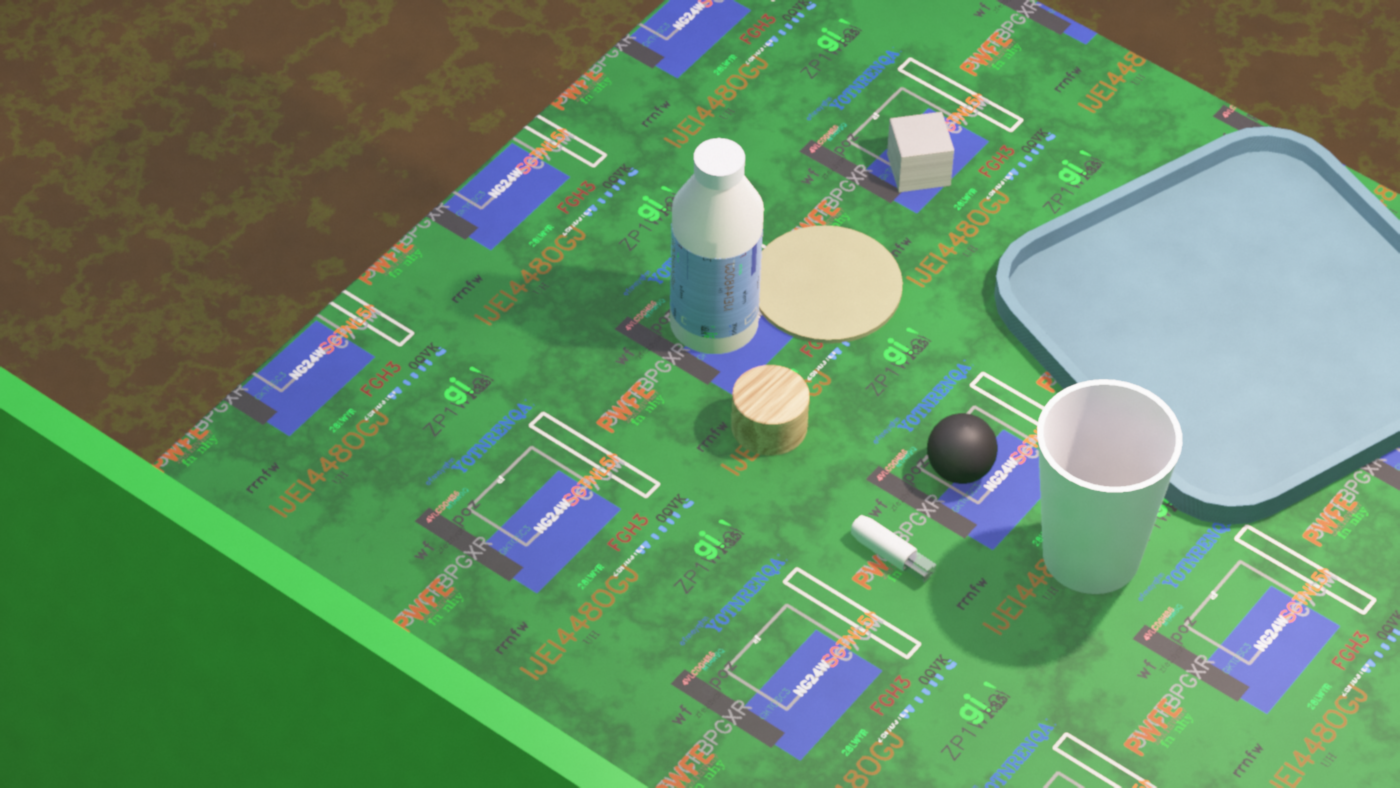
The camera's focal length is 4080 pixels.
Input: What's the z-distance of the tray near [1229, 315] from the camera? A rough figure will do.
Output: 2.6 metres
Input: Could you estimate how far the coaster near [828, 284] is from the camera? A rough figure will do.
Output: 2.6 metres
Input: How far does the cylinder near [770, 410] lie from the point of view of this shot? A rough figure will do.
Output: 2.5 metres
Input: Please verify whether the lens is less than 1.2 metres from the plug near [892, 548].
Output: no
